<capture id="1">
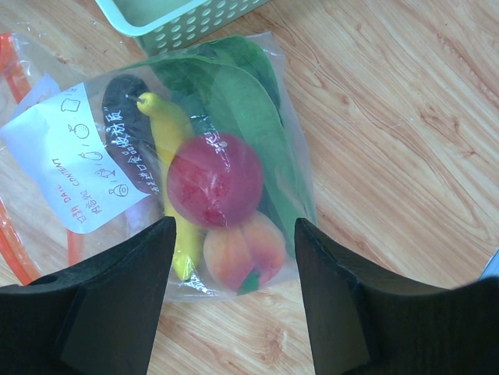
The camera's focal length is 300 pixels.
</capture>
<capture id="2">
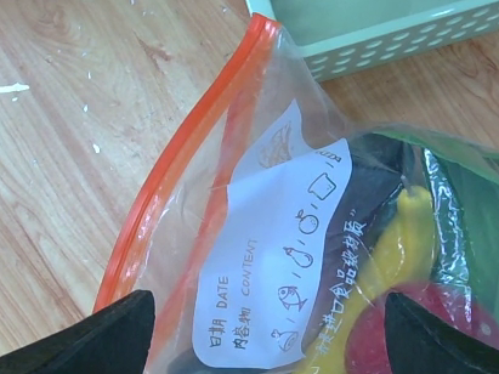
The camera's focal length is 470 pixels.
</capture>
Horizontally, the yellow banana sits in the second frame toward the right.
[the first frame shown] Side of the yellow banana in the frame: left.
